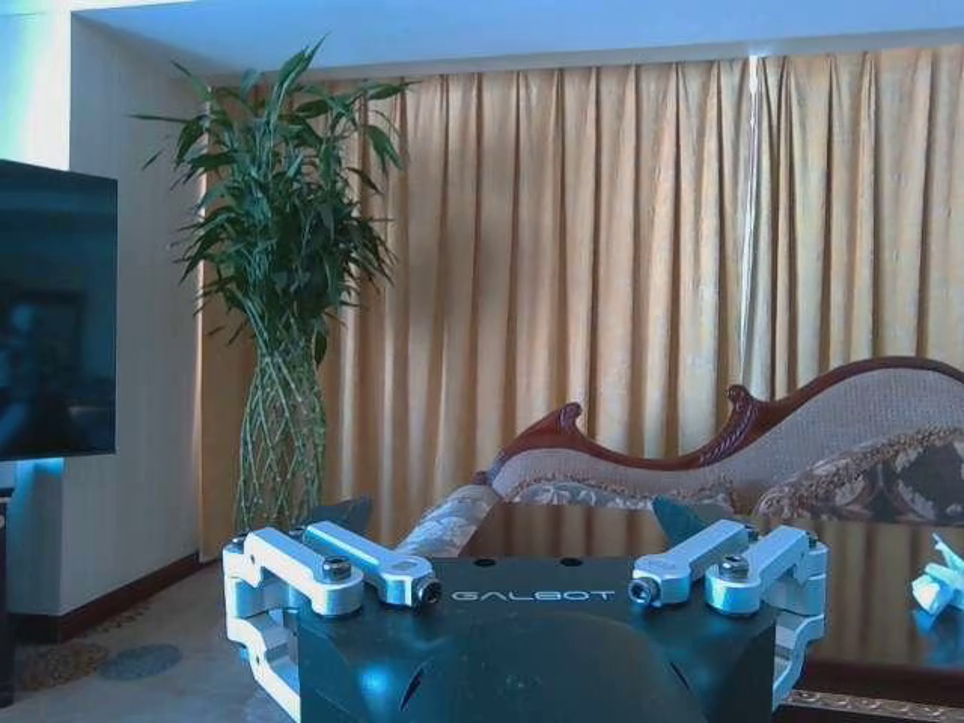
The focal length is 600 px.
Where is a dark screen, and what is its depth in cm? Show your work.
Position in the image: (53, 309)
Opposite edges: (58, 170), (58, 457)
Apparent size = 457 - 170 = 287 px
True size ≈ 92.3 cm
Distance from the camera = focal length * true size / apparent size = 600 * 92.3 / 287 = 193.0 cm
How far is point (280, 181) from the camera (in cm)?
196.6
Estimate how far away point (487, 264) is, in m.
2.678
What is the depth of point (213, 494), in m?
2.871
